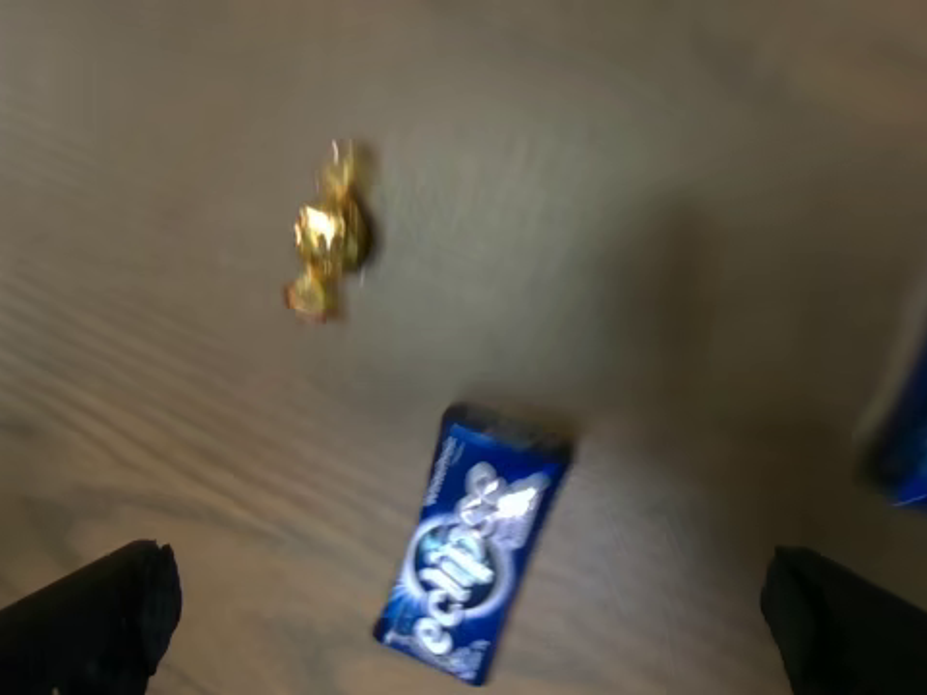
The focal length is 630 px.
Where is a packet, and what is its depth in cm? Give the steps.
Location: (472, 551)
Endpoints: (418, 525), (528, 562)
Apparent size = sqrt((528 - 418)**2 + (562 - 525)**2) = 116 px
True size ~ 3.4 cm
Distance = focal length * true size / apparent size = 630 * 3.4 / 116 = 18.5 cm
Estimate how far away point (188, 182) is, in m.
0.208
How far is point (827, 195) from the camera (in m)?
0.168
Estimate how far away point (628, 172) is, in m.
0.178
